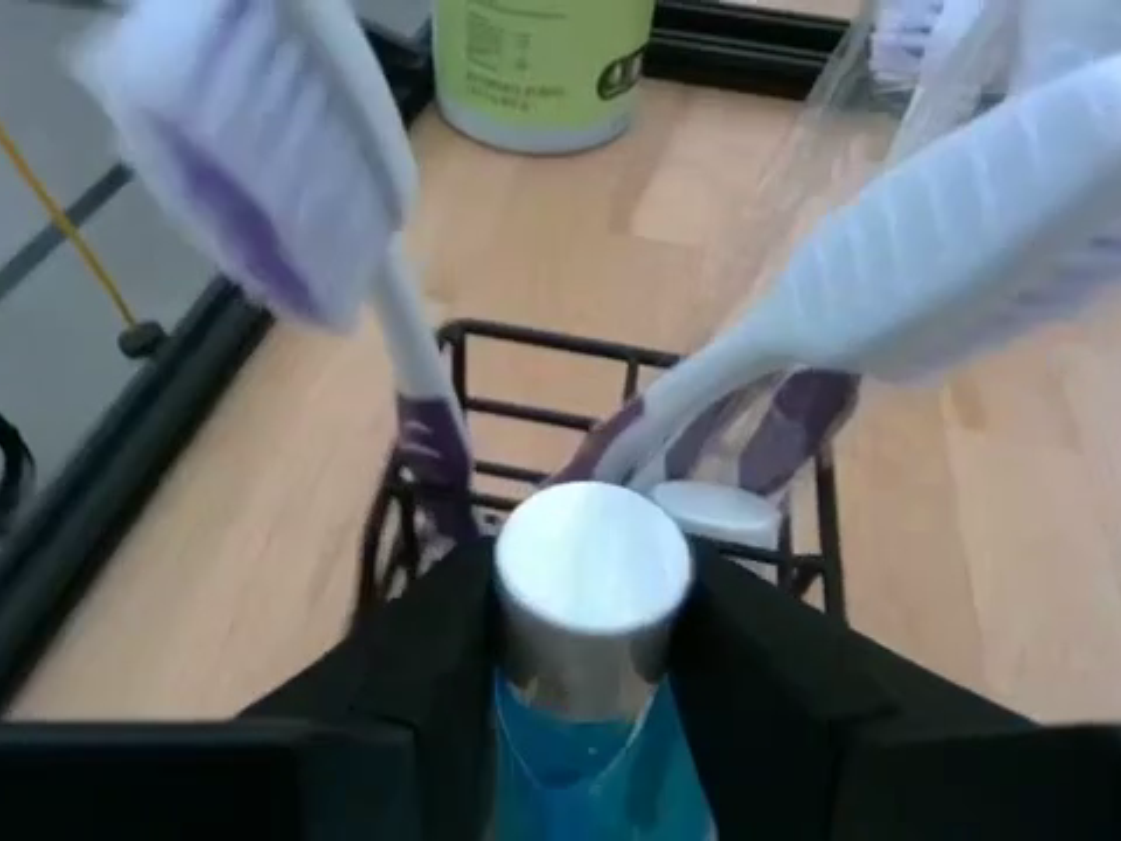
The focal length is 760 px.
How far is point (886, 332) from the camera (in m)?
0.084
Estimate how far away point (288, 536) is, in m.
0.221
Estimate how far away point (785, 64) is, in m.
0.388
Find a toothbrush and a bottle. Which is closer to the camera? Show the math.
Toothbrush: at (1115, 136), depth ≈ 6.6 cm
Bottle: at (533, 57), depth ≈ 32.9 cm
Compare the depths: 6.6 < 32.9
Closer: toothbrush
